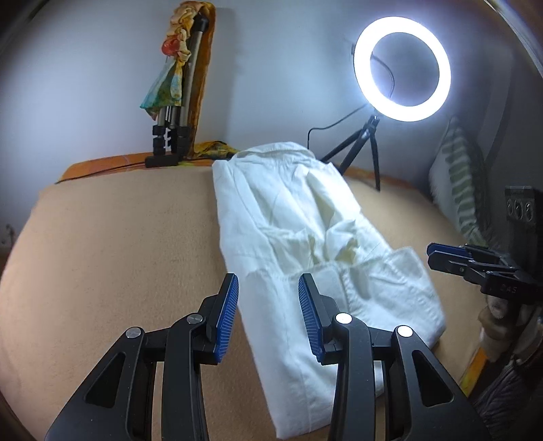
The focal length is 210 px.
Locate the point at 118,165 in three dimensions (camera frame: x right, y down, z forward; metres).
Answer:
(-0.306, -0.119, 0.338)

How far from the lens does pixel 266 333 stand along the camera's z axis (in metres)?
0.144

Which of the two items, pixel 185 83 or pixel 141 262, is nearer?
pixel 141 262

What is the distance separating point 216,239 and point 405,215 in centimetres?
45.5

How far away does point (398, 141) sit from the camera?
1.949 ft

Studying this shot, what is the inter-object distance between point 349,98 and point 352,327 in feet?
1.837

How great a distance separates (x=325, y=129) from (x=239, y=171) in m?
0.302

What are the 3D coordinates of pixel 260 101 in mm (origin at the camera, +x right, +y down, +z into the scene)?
(-16, -275, 413)

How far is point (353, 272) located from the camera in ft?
0.765

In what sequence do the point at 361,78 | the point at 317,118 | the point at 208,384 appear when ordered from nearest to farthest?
the point at 208,384, the point at 361,78, the point at 317,118

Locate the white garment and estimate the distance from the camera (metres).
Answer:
(316, 258), 0.225 metres

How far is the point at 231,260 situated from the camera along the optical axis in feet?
0.666

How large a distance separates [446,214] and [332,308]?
0.912 m

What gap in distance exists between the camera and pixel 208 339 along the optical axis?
0.218 ft

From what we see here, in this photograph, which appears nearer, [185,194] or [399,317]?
[399,317]

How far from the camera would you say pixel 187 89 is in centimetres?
30.5

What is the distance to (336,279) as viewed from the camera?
0.711ft

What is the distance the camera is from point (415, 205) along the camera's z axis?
534 mm
